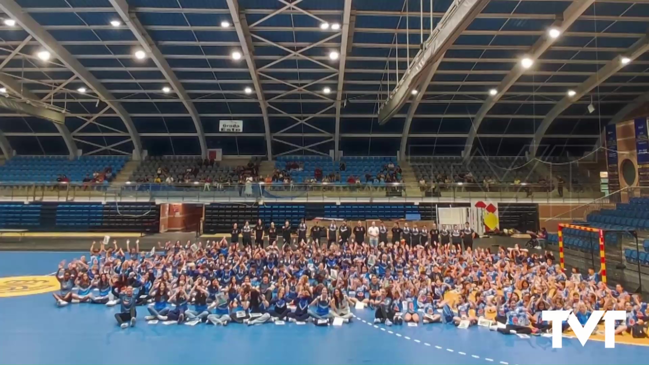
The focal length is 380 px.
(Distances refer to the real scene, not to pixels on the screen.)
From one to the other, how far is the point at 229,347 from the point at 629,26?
23763mm

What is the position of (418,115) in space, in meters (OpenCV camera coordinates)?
(7.50, -5.32, 30.36)

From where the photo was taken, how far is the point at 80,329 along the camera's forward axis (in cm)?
1058

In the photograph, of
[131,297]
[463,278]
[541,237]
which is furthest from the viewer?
[541,237]

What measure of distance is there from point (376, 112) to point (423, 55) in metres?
18.0

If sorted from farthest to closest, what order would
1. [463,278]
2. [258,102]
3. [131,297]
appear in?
[258,102]
[463,278]
[131,297]

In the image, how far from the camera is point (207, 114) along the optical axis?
1199 inches

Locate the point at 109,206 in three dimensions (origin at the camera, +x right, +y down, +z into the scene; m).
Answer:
(-15.79, 1.75, 28.00)

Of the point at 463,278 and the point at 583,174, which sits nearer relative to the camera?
the point at 463,278

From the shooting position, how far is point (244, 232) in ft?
71.2

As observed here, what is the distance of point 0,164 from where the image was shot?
3309 cm

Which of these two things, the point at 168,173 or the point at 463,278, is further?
the point at 168,173

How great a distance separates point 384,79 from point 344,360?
20.1 metres

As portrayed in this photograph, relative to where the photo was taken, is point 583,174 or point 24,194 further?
point 583,174

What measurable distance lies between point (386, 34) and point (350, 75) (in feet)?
16.5

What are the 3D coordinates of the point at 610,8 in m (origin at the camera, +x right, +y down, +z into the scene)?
(13.45, -8.17, 17.92)

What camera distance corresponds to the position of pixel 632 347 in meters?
9.59

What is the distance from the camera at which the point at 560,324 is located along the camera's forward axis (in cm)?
1030

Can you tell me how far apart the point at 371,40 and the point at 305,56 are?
4.02m

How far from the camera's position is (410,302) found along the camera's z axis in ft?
39.3

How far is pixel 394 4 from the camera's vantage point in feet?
59.2

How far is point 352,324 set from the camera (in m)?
11.4

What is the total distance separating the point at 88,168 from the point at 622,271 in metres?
36.4
